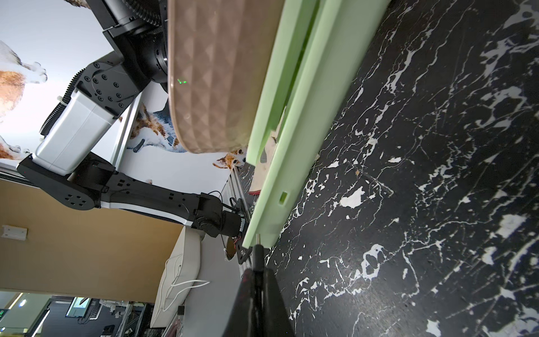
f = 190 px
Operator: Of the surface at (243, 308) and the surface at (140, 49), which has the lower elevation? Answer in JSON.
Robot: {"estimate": "surface at (243, 308)"}
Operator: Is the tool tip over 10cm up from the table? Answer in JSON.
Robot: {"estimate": true}
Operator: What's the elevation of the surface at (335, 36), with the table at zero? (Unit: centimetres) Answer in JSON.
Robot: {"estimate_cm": 21.6}
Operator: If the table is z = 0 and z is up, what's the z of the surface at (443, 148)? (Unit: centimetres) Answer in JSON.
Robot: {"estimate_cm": 0.0}
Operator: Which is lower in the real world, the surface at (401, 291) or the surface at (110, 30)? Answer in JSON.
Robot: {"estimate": "surface at (401, 291)"}
